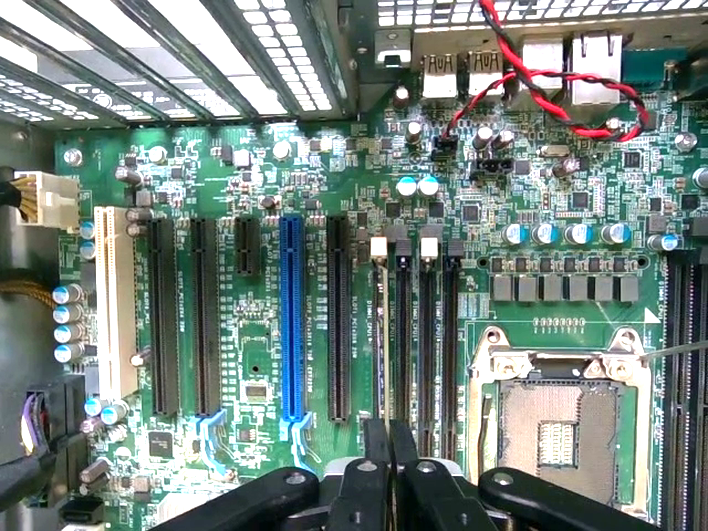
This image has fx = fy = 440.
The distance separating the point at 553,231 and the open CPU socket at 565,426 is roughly 3.3 inches.
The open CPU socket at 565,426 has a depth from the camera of 7.4 inches.
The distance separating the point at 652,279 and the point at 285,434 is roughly 6.7 inches.
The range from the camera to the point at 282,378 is 7.6 inches.
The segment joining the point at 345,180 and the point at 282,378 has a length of 3.6 inches.
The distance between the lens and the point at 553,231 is 7.0 inches.
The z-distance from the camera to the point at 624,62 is 6.6 inches.
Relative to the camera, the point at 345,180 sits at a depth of 7.6 inches.
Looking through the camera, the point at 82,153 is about 7.9 inches away.
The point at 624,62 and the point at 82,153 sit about 9.3 inches from each other.
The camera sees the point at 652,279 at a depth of 7.2 inches.
